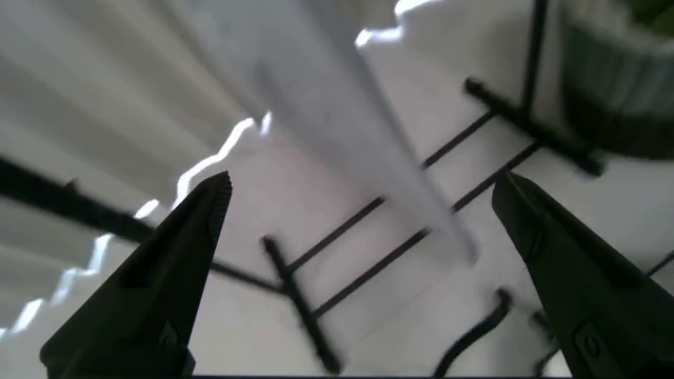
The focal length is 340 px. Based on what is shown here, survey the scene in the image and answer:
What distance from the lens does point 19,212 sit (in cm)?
99.5

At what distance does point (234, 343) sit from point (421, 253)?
1.743ft

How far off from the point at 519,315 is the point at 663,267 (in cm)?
26.5

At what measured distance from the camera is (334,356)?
77.5 centimetres

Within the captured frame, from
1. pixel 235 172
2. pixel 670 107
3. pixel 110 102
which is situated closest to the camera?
pixel 670 107

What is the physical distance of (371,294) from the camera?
813 mm

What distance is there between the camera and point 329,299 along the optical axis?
840 mm

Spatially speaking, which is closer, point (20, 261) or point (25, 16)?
point (25, 16)

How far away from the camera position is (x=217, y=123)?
114.2 cm

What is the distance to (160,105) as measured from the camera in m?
1.007

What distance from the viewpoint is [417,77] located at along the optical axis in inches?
41.00

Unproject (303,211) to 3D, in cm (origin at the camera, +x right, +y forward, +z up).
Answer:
(-8.7, 98.1, -6.0)

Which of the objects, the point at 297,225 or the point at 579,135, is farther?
the point at 297,225

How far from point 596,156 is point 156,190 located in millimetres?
1270

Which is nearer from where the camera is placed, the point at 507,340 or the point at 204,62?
the point at 507,340

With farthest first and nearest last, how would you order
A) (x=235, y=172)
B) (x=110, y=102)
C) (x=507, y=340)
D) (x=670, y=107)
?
(x=235, y=172), (x=110, y=102), (x=507, y=340), (x=670, y=107)

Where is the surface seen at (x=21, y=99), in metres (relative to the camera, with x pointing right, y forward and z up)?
(-0.764, 0.825, 0.222)

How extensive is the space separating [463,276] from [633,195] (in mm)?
384

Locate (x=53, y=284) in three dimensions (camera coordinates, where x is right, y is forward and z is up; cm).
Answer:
(-99.7, 119.6, -33.6)

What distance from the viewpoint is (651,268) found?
0.640 metres

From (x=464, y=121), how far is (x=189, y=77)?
79.5 cm

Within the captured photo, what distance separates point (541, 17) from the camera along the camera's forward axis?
0.584 meters

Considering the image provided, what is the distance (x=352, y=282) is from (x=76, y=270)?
102.8 centimetres
